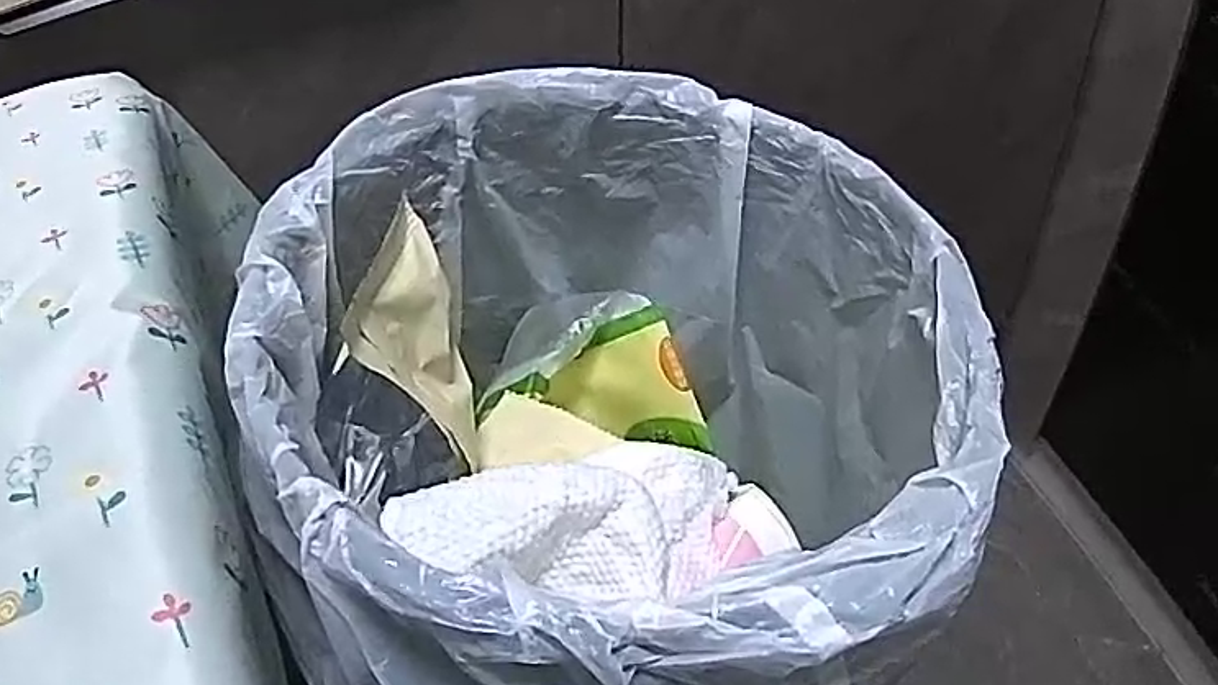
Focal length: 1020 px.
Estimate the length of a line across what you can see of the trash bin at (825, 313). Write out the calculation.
Real size ~ 22.2 cm
Opposite edges: (243, 485), (1000, 416)
Size in pixels = sqrt((1000 - 243)**2 + (485 - 416)**2) = 760 px
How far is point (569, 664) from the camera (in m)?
0.24
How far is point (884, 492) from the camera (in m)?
0.40
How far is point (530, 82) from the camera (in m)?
0.37
